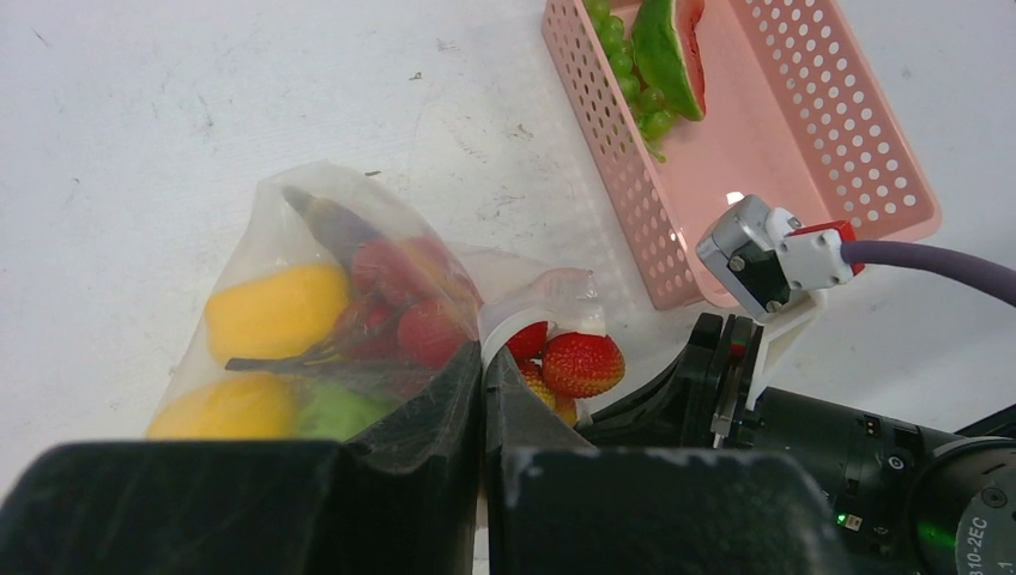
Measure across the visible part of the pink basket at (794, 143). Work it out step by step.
Physical span: about 21.8 cm
Edge pixels: (601, 174), (867, 65)
Span in the image = sqrt((867 - 601)^2 + (174 - 65)^2) = 287 px
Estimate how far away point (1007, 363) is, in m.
0.46
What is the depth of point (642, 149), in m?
0.34
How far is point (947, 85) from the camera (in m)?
0.51
